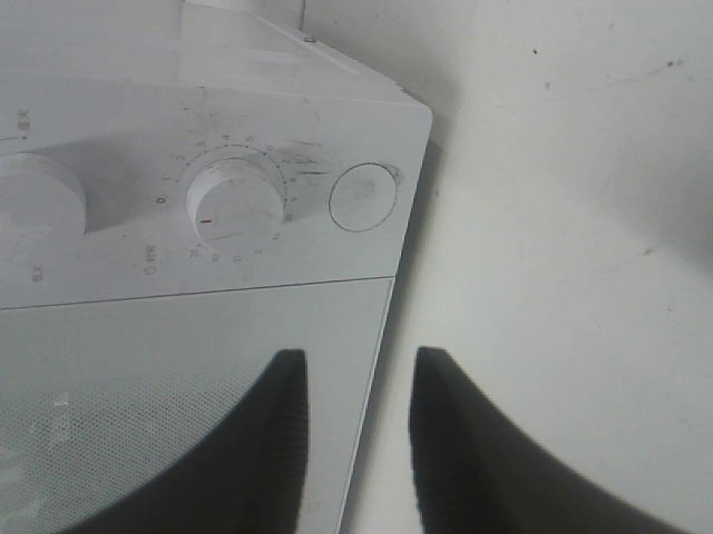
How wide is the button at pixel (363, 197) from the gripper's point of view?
34 mm

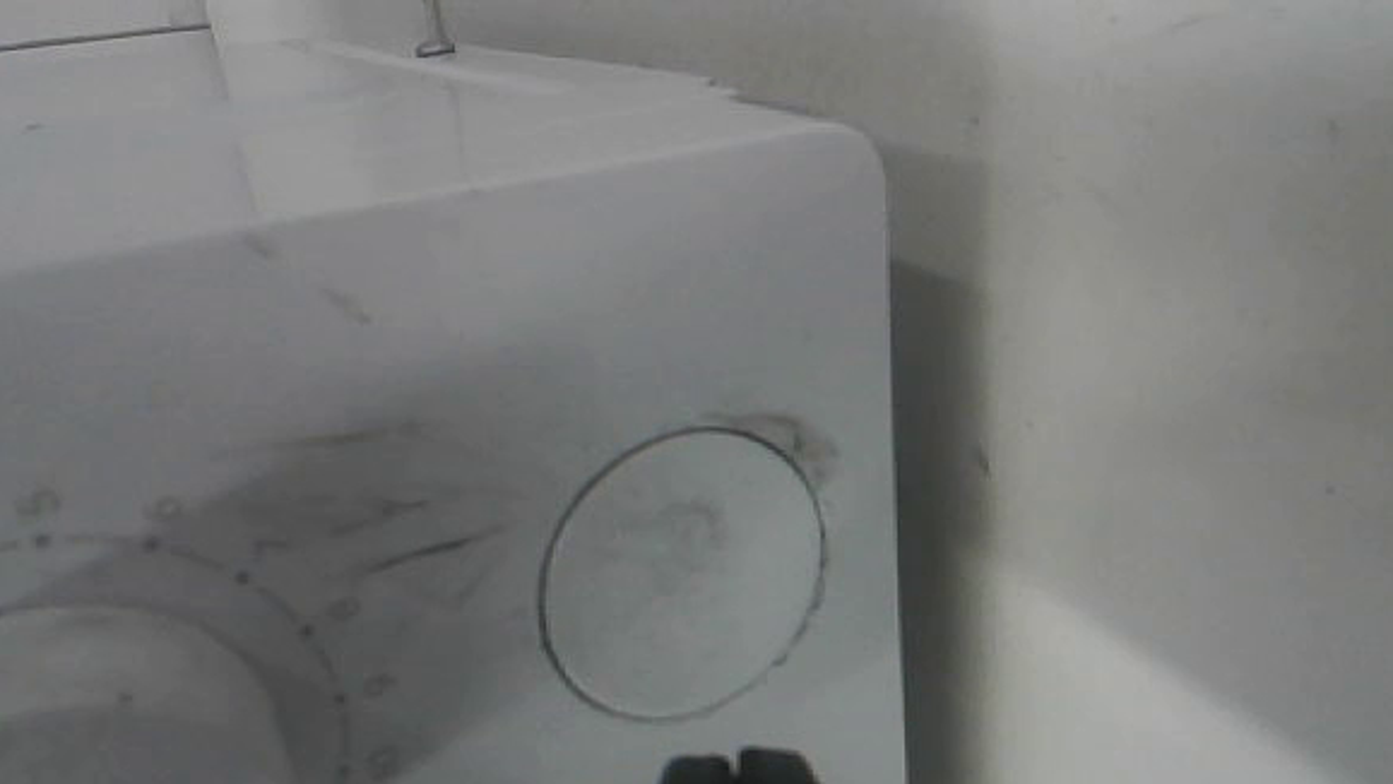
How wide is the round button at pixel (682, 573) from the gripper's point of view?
35 mm

